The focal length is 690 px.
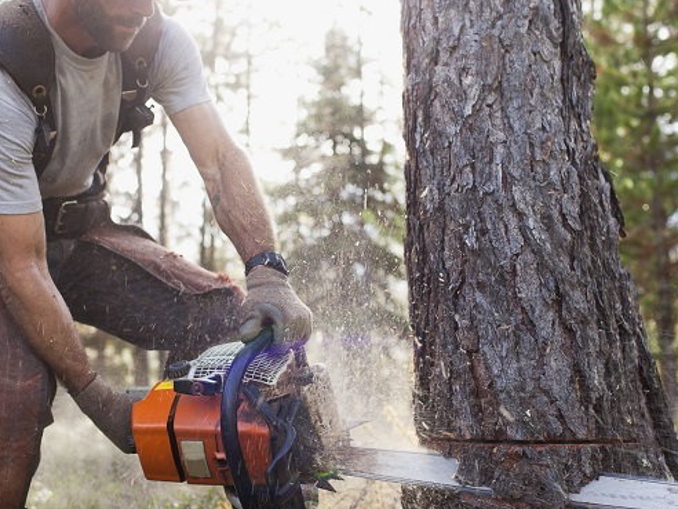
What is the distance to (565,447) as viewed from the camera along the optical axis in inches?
84.1

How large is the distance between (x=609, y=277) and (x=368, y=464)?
41.1 inches

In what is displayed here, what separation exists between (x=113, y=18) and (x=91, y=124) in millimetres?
443

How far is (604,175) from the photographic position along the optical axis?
100 inches

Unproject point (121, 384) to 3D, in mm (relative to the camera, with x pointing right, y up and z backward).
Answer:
(-3215, -1918, -9909)

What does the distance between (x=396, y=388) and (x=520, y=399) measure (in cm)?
184

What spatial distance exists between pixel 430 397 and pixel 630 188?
841 centimetres

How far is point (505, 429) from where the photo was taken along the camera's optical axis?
2171 millimetres

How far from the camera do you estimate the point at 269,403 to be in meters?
2.16

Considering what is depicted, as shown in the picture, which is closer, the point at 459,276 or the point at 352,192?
the point at 459,276

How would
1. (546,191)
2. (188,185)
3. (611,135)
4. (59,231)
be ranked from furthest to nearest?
(188,185) > (611,135) > (59,231) > (546,191)

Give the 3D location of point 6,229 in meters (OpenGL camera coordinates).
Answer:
(-1.13, 0.08, -2.27)

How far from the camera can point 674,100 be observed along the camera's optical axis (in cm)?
1016

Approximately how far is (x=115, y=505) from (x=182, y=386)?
8.45 feet

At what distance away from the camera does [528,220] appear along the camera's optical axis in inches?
89.7

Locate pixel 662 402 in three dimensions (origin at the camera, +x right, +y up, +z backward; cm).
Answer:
(112, -52, -246)

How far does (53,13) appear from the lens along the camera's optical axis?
254 centimetres

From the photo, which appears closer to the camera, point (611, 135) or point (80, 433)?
point (80, 433)

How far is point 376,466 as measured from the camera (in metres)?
2.28

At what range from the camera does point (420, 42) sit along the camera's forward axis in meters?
2.52

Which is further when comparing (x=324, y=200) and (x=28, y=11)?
(x=324, y=200)

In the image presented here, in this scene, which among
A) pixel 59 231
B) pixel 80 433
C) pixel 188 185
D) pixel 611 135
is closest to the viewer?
pixel 59 231

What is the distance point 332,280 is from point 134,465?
2133 mm
